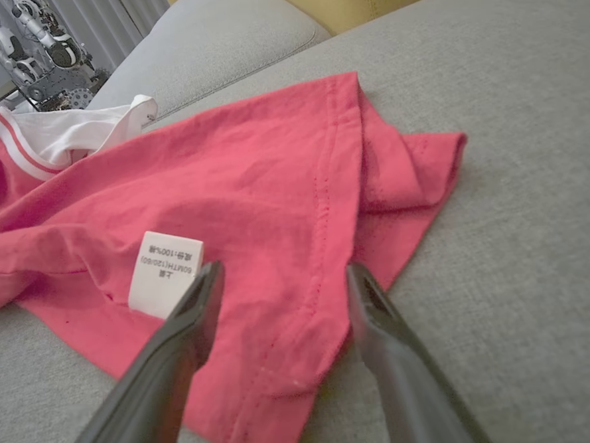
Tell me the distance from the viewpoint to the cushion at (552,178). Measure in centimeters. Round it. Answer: 11 cm from the camera.
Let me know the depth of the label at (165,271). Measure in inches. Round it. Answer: The camera is 5 in from the label at (165,271).
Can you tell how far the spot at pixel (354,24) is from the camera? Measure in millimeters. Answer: It's about 498 mm away.
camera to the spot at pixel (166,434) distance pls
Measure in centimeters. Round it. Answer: It's 6 cm away.
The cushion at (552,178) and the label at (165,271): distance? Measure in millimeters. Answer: I get 140 mm.
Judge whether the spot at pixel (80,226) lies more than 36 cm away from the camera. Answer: no
